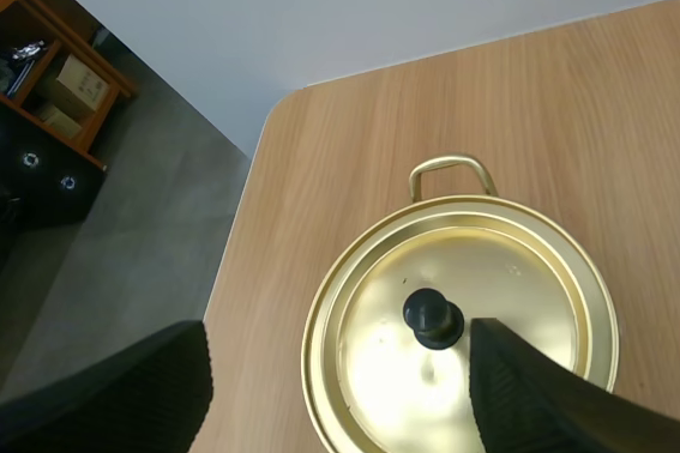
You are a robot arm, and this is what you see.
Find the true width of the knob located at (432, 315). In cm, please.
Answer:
3.3 cm.
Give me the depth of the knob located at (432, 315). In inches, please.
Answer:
8.9 in.
